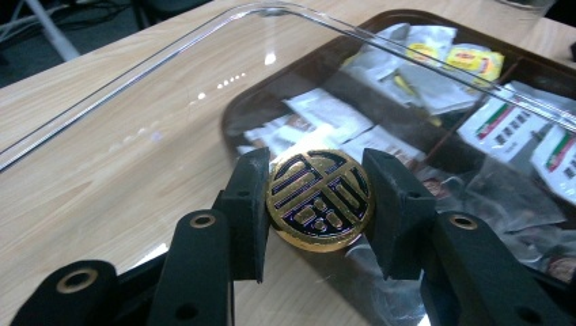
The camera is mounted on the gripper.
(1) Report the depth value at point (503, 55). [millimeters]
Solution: 264 millimeters
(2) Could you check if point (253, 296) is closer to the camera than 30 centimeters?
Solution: yes
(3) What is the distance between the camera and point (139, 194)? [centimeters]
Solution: 24.3 centimeters
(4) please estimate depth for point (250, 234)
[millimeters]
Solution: 73 millimeters
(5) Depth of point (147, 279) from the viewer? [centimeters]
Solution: 6.5 centimeters
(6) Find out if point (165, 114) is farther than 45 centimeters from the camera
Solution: no
